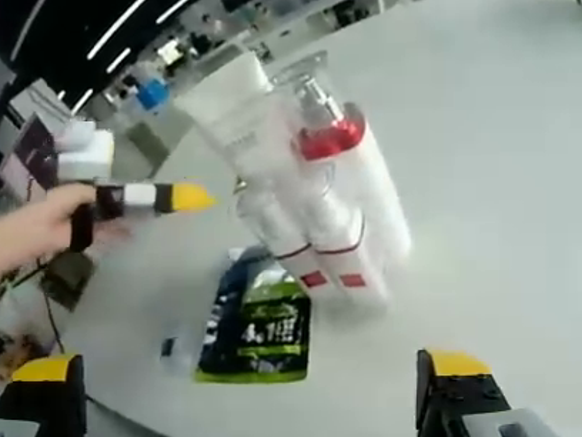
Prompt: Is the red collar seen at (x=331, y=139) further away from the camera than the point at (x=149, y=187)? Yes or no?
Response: No

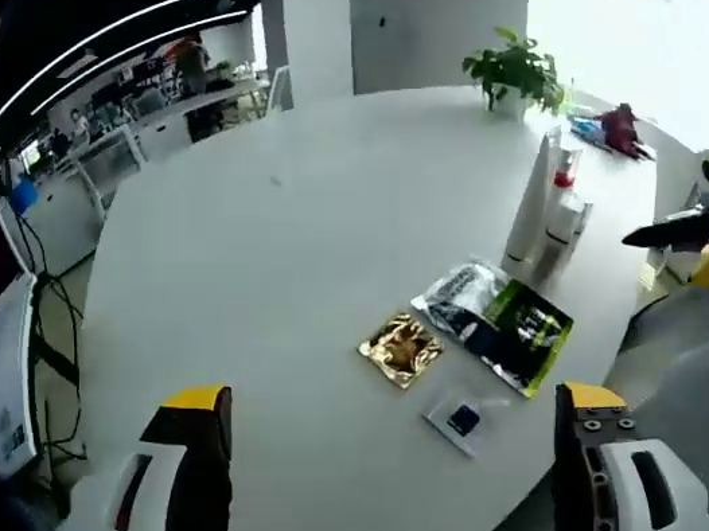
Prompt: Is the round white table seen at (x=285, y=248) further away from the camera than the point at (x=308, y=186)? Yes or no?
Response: No

